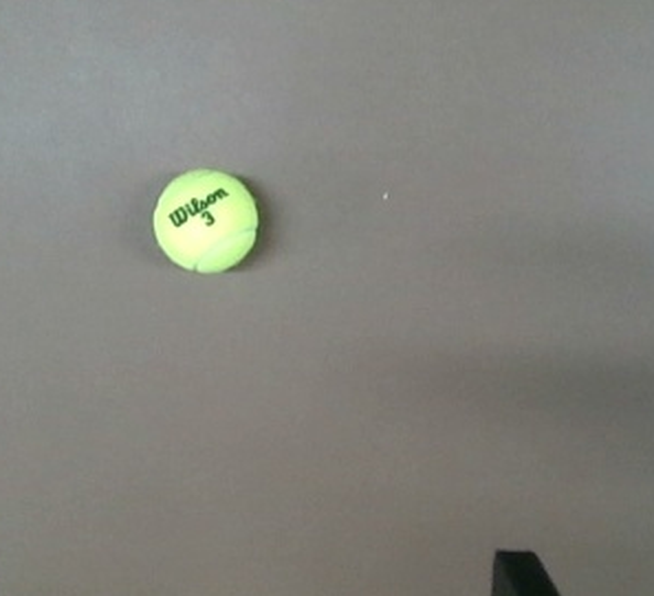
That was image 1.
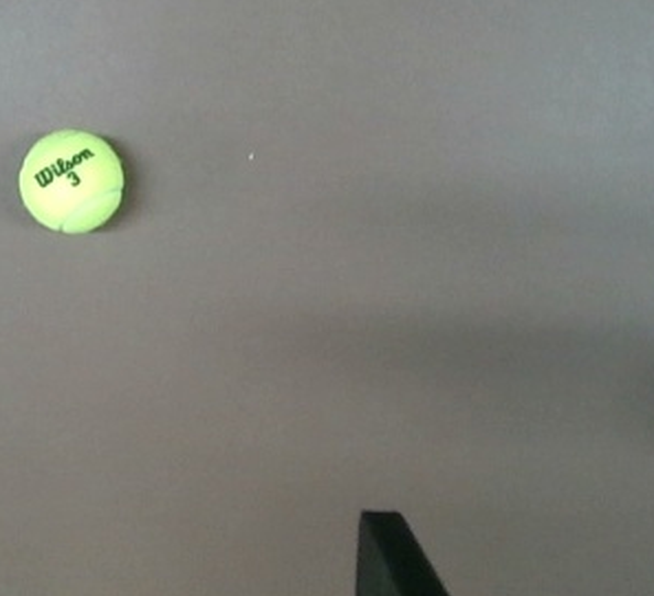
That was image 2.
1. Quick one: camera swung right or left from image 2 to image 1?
Left.
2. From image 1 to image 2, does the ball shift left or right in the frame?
Left.
